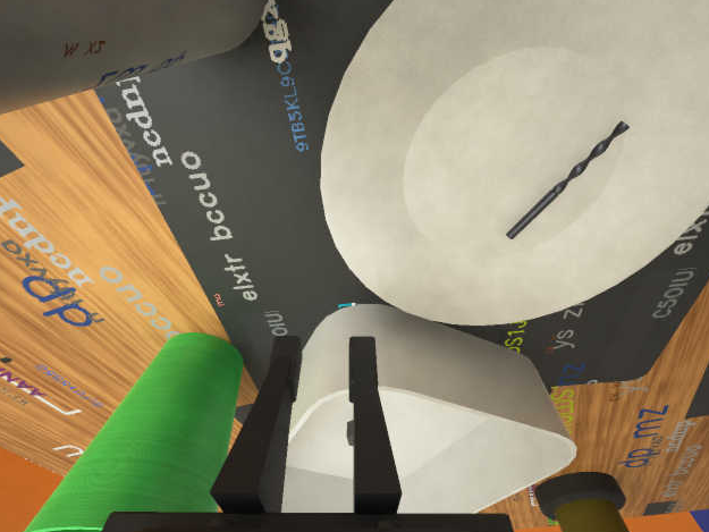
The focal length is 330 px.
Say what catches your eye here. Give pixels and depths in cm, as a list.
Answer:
- cup (153, 444): 16.3 cm
- bin (422, 431): 30.6 cm
- plate (505, 134): 14.7 cm

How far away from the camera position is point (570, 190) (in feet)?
0.535

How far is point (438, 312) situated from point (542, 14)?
13.9 cm

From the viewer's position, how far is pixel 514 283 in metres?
0.189

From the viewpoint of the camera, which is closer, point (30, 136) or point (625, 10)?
point (625, 10)

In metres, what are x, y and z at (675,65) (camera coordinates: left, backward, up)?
(-0.120, -0.126, 0.075)

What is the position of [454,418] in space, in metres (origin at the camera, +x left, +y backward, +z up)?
(-0.088, -0.292, -0.133)

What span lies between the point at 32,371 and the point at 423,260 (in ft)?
1.022

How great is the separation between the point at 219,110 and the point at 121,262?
114 mm

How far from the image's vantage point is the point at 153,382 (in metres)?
0.193

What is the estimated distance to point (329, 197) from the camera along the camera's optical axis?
148mm

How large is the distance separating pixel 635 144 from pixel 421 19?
0.112m

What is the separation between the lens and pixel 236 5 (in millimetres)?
91

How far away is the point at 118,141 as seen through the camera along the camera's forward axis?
153 mm

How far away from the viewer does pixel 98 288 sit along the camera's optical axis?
8.15 inches

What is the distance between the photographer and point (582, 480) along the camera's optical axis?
364 millimetres

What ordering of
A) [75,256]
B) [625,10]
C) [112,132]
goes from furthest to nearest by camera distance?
1. [75,256]
2. [112,132]
3. [625,10]

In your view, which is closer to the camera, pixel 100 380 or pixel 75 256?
pixel 75 256
